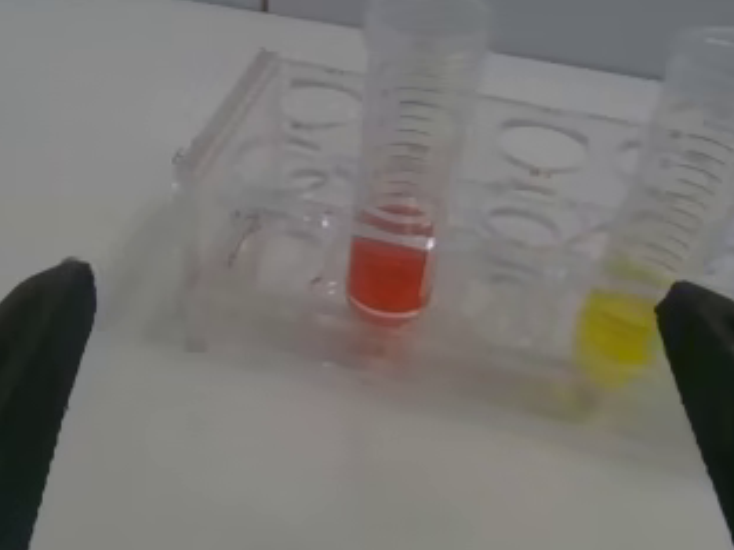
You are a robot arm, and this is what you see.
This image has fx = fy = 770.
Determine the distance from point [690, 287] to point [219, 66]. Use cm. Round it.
About 33 cm, straight-line.
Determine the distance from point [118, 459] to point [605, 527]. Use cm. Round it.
About 15 cm, straight-line.
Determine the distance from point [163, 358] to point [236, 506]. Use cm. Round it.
About 6 cm, straight-line.
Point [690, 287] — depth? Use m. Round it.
Around 0.12 m.
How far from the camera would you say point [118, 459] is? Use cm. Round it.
That's 23 cm.
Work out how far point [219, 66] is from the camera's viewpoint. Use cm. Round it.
I'd estimate 40 cm.
